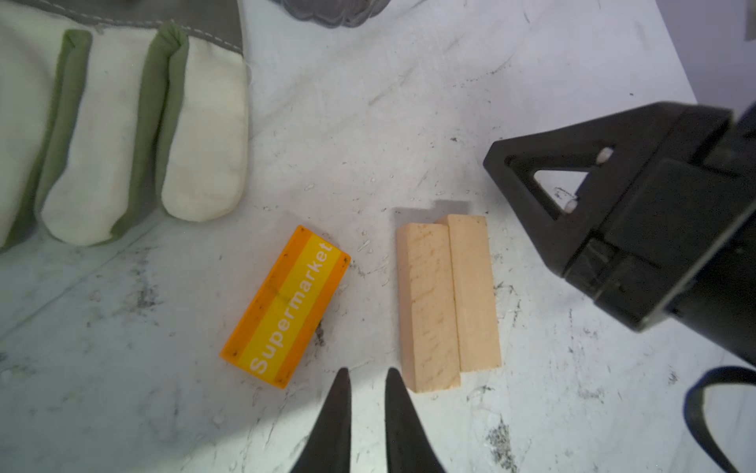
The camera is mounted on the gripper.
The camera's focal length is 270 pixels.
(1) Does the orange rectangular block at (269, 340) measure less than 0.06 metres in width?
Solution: yes
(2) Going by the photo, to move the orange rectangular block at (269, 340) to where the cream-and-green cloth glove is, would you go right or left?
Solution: left
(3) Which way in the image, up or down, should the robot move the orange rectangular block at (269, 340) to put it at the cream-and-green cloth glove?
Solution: up
